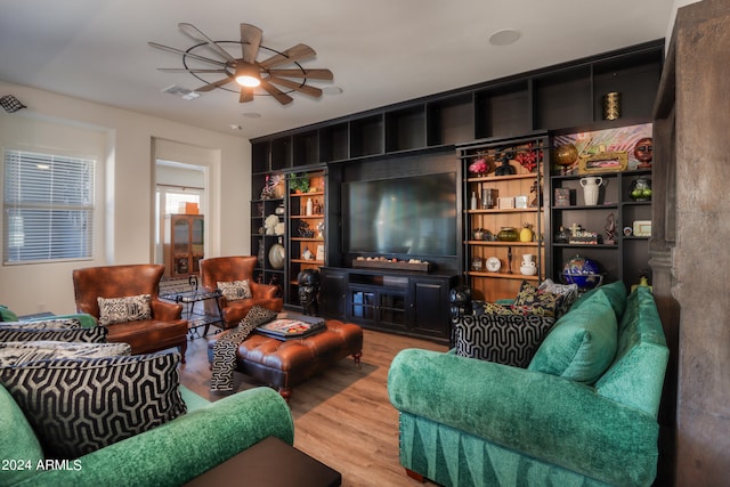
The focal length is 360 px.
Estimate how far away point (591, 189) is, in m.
3.47
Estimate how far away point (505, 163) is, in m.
3.94
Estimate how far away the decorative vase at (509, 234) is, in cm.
394.5
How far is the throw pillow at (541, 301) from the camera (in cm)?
237.7
